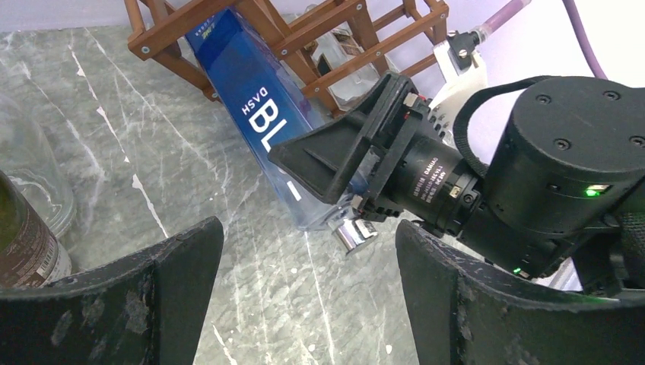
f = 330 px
**How wide is the silver cap, so I know how far to open the claw, in inches? Leave out the unit.**
1.1

**From the blue bottle at (274, 114), how far is the silver cap at (357, 233), in inches? Leave out the unit.**
4.9

